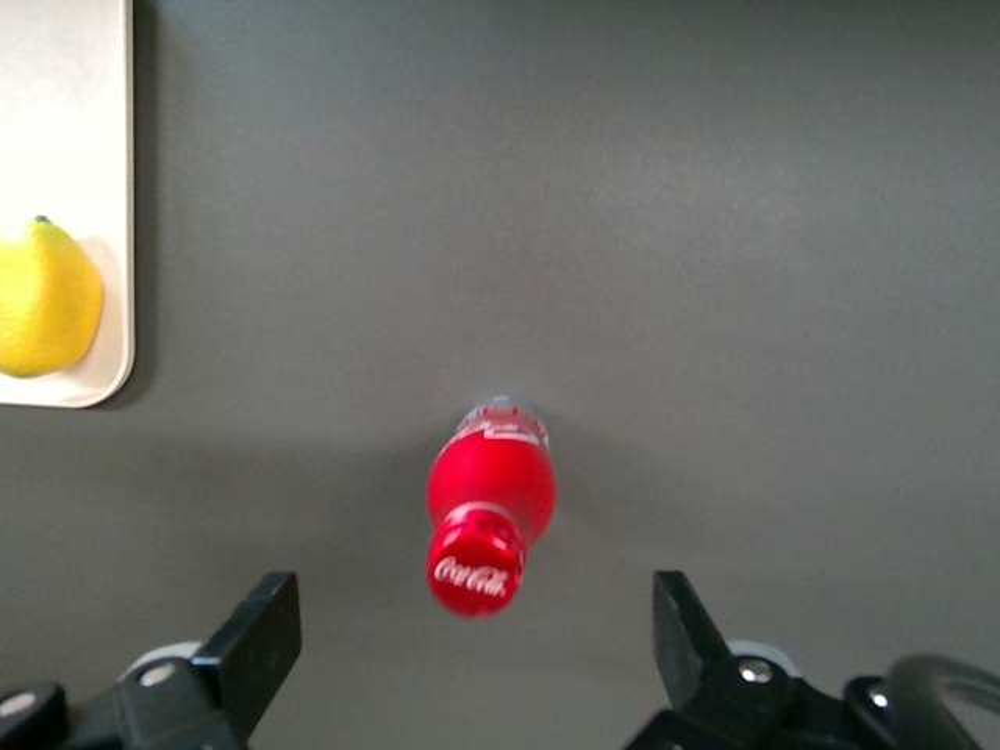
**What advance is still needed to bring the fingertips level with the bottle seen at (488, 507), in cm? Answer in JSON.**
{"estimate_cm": 3.7}

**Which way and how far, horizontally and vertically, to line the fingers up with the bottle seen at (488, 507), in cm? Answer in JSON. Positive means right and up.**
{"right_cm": 0.4, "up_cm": 0.7}

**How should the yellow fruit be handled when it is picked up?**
It should be grasped gently around its sides so that it is not bruised or squashed.

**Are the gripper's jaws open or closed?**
The gripper's jaws are open, with a wide gap between them.

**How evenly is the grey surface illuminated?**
Unevenly, with soft shadows.

